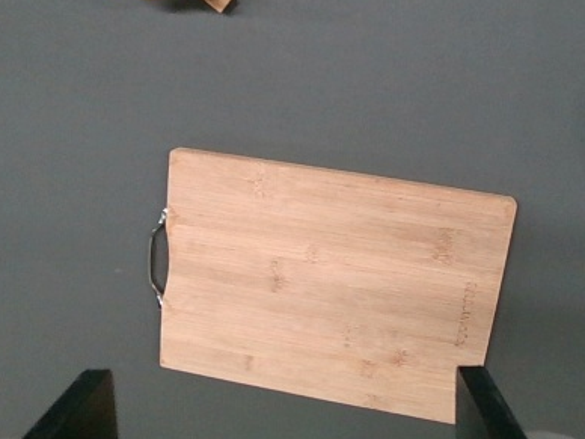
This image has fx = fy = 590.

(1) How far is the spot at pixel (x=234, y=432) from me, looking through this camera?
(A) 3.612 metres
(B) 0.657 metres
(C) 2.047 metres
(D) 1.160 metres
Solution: (B) 0.657 metres
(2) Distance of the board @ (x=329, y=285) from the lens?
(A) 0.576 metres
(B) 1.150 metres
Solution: (A) 0.576 metres
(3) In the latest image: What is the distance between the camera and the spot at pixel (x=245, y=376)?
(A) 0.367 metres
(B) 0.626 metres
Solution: (B) 0.626 metres
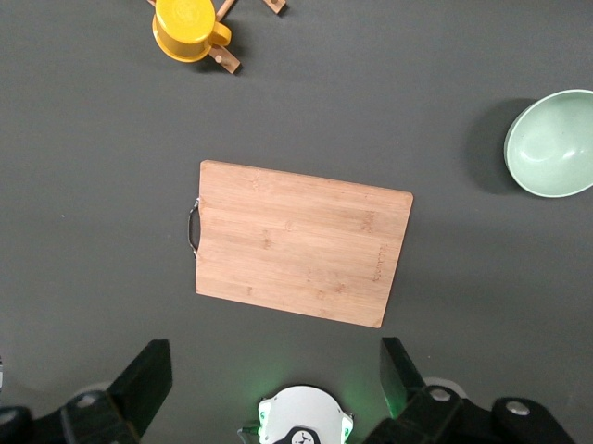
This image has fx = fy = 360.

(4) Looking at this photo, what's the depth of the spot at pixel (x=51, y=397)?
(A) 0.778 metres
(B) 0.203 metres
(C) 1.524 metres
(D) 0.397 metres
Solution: (A) 0.778 metres
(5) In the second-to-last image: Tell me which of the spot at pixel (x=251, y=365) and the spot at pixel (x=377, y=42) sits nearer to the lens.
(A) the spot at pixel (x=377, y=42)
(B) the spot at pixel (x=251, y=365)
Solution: (A) the spot at pixel (x=377, y=42)
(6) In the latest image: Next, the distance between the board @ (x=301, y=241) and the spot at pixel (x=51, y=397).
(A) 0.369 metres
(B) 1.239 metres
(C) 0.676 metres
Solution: (C) 0.676 metres
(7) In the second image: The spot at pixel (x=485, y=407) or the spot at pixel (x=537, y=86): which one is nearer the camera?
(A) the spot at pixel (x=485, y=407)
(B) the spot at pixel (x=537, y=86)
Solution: (B) the spot at pixel (x=537, y=86)
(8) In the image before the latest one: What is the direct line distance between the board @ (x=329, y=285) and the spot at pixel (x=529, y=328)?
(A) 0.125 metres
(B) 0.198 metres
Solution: (B) 0.198 metres
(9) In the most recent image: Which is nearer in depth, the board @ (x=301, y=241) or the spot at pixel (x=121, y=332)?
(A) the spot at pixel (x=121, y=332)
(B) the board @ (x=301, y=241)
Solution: (B) the board @ (x=301, y=241)
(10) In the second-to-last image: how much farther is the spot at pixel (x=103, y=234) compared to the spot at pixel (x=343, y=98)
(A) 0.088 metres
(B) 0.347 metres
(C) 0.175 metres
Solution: (A) 0.088 metres
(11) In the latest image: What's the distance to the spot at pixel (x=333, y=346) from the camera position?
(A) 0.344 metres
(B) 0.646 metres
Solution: (B) 0.646 metres
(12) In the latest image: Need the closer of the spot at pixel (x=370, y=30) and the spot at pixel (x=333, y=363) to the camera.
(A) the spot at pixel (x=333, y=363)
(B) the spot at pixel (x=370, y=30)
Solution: (B) the spot at pixel (x=370, y=30)
